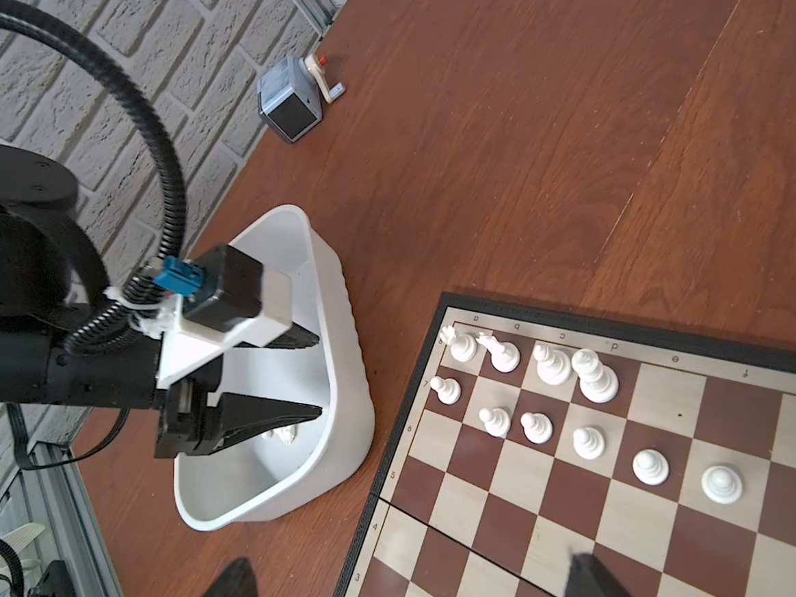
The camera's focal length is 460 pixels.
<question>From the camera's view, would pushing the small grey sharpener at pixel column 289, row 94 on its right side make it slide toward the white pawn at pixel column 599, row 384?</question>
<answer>No</answer>
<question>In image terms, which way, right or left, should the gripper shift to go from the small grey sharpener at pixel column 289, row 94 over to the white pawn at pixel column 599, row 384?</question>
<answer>Right</answer>
